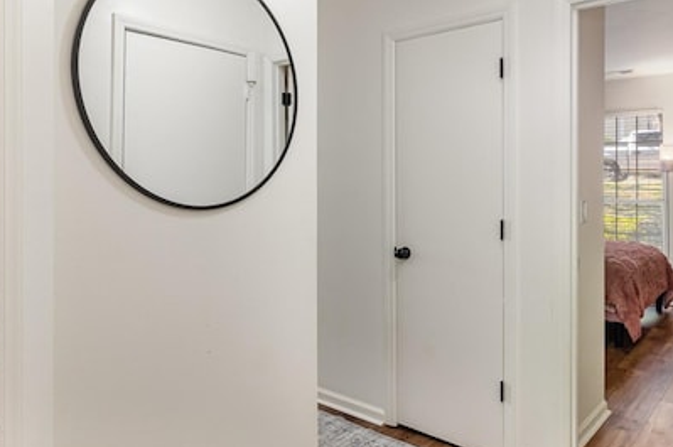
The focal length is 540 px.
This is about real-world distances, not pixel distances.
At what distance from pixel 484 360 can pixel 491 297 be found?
307mm

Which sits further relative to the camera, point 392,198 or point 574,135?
point 392,198

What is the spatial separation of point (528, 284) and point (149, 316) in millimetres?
1636

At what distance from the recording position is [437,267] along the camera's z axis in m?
2.69

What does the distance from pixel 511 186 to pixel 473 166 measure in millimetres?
231

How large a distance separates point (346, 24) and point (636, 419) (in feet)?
8.98

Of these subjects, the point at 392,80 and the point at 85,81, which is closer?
the point at 85,81

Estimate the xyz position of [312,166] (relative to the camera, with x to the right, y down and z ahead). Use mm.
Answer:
(-72, -185, 1782)

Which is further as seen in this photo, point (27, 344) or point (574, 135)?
point (574, 135)

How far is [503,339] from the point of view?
7.97ft

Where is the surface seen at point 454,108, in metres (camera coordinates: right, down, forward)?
(0.58, -0.55, 2.58)

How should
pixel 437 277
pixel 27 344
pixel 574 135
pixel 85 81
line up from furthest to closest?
1. pixel 437 277
2. pixel 574 135
3. pixel 85 81
4. pixel 27 344

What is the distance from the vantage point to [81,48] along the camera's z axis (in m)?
1.22

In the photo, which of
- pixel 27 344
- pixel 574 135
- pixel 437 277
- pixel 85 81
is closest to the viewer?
pixel 27 344

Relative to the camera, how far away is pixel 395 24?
2817 millimetres

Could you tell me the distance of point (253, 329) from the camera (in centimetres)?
160

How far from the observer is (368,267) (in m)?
2.98

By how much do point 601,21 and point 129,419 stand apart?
9.38ft

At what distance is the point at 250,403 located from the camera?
1.59 m

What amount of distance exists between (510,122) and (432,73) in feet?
1.70

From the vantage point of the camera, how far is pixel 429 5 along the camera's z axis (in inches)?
106

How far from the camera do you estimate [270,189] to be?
164cm

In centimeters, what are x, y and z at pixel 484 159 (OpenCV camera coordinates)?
(70, -30, 247)
